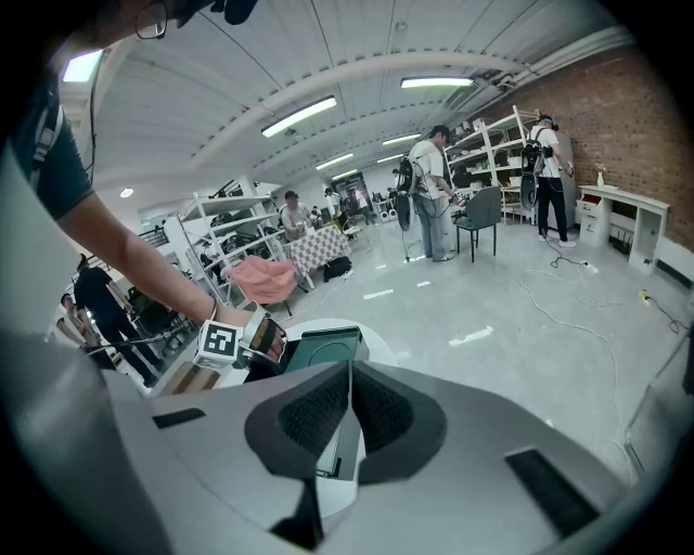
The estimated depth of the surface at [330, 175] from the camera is 718 cm.
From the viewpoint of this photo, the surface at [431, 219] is 271 cm away.
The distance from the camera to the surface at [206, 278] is 302 cm.
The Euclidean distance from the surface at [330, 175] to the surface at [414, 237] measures 541 cm.
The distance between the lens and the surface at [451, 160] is 527 cm.
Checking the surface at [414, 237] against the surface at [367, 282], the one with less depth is the surface at [367, 282].
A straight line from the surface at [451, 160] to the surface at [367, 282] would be 660 cm long.
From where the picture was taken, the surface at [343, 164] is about 693 cm away.
